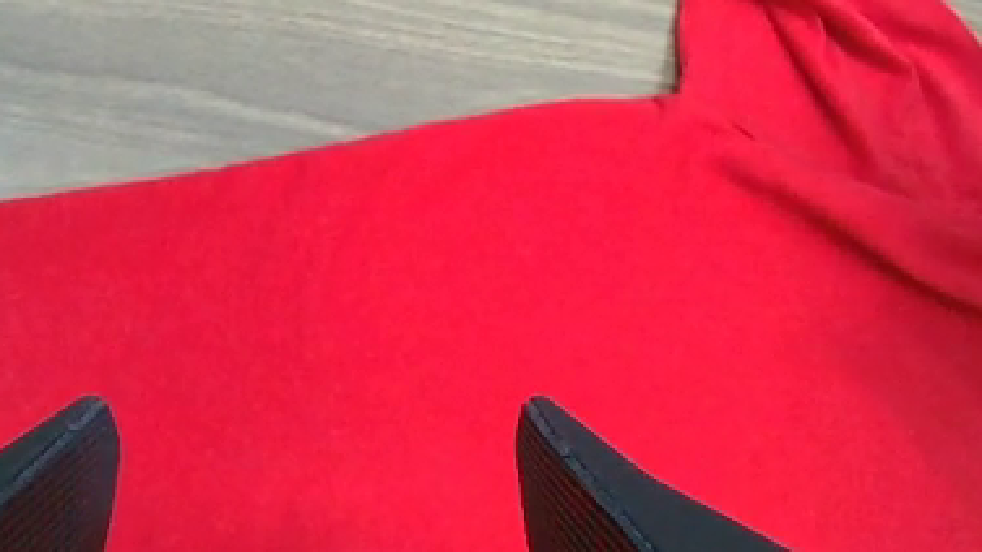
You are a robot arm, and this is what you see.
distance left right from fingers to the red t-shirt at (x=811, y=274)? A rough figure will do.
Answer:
right: 179 mm
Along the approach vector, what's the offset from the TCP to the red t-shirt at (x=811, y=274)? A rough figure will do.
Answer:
170 mm
